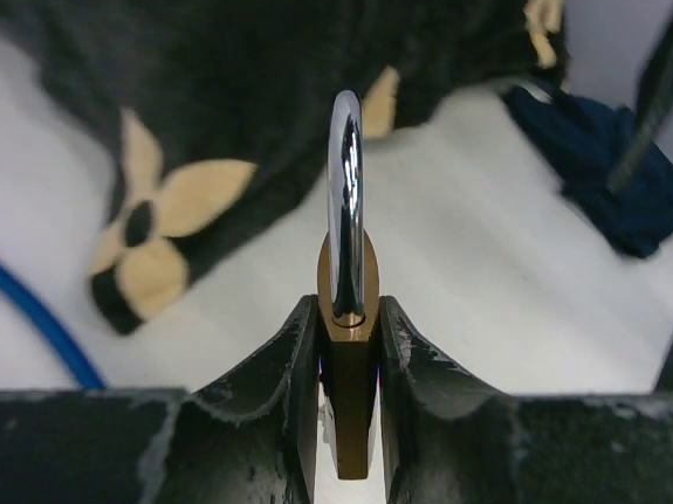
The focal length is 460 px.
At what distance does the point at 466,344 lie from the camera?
1.179ft

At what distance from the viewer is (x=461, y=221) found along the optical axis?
44.1cm

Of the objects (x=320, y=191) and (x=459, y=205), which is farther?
(x=459, y=205)

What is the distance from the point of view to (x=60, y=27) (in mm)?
298

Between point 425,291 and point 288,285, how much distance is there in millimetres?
116

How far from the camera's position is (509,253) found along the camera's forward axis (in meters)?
0.439

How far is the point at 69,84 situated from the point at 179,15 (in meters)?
0.107

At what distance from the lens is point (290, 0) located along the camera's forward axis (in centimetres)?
27.7

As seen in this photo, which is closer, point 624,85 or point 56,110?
point 56,110

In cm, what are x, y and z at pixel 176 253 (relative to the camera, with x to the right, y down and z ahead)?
(-9.5, 0.1, 27.5)

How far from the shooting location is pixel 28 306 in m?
0.264

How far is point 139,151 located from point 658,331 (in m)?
0.503

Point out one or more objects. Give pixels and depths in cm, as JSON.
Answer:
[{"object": "silver shackle", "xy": [344, 200], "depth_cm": 10.1}]

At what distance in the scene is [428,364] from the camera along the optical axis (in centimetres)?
8.8

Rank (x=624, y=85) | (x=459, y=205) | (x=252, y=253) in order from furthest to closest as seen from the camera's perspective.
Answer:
(x=624, y=85), (x=459, y=205), (x=252, y=253)

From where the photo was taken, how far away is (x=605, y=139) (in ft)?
1.861

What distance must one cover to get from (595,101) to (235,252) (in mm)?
643

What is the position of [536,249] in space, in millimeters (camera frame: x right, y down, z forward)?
(205, -2, 457)
